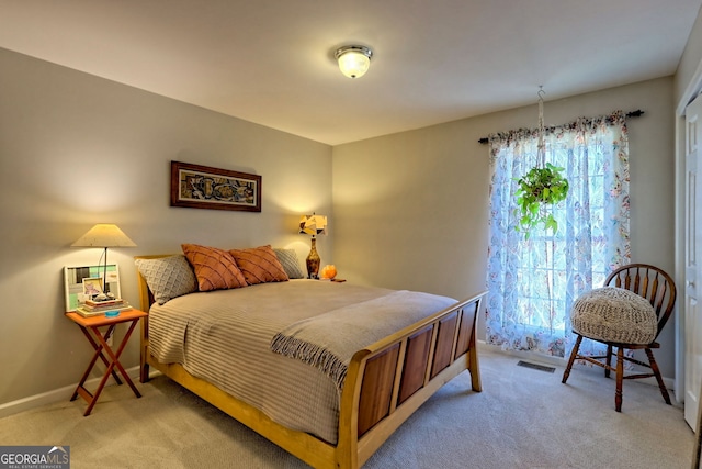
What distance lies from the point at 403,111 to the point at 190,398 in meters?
3.25

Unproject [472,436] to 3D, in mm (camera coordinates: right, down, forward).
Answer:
(749, 1247, 2102)

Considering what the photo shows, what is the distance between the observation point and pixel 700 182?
208cm

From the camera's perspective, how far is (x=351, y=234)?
4840 mm

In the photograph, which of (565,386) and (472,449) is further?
(565,386)

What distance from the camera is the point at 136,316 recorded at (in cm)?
253

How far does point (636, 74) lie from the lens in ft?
8.93

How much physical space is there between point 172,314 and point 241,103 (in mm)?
2083

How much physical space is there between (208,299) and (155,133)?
1.68 metres

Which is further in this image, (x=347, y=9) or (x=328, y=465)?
(x=347, y=9)

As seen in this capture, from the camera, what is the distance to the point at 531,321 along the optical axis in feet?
10.8

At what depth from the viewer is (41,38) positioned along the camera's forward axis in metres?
2.23

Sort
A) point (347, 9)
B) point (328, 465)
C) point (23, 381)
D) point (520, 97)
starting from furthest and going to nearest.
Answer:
point (520, 97) > point (23, 381) > point (347, 9) > point (328, 465)

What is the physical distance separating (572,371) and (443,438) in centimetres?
173

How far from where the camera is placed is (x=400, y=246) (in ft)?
14.2

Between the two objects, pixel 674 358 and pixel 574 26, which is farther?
pixel 674 358

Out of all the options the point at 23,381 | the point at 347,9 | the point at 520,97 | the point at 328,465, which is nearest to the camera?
the point at 328,465

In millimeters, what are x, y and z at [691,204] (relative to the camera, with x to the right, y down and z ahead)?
(2272, -198, 2270)

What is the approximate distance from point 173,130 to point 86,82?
71 cm

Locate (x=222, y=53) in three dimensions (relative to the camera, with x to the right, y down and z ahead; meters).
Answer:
(-0.91, -1.28, 2.40)

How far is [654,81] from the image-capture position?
9.19 ft

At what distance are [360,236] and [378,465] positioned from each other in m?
3.14

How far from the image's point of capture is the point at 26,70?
8.01 feet
